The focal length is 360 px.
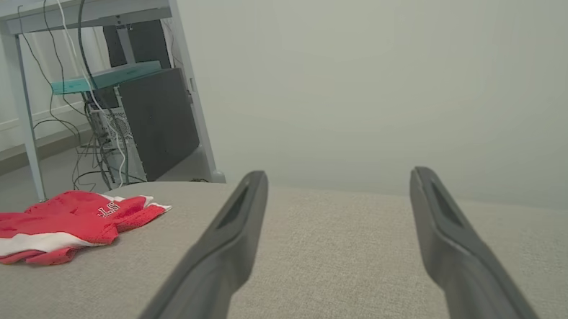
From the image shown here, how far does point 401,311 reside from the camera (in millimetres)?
276

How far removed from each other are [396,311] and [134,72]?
1.48 m

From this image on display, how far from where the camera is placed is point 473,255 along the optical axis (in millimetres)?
71

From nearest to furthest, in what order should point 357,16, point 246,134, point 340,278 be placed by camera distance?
point 340,278
point 357,16
point 246,134

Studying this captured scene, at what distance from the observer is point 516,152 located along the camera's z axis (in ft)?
2.04

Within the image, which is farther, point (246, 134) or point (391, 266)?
point (246, 134)

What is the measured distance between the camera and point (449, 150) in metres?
0.69

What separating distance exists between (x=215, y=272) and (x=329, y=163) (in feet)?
2.53

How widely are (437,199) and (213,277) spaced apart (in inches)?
2.26

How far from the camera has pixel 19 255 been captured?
18.09 inches

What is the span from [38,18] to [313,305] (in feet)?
4.29

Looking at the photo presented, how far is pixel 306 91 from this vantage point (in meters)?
0.80

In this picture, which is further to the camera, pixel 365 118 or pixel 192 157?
pixel 192 157

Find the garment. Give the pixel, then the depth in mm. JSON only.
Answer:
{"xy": [53, 224], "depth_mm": 498}

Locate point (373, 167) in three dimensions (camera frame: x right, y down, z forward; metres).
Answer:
(0.202, 0.019, 0.785)

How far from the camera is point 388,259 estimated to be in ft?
1.11

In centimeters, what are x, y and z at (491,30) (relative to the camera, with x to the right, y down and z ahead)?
(36.5, -22.9, 57.7)

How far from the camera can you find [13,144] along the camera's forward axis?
2.15 meters
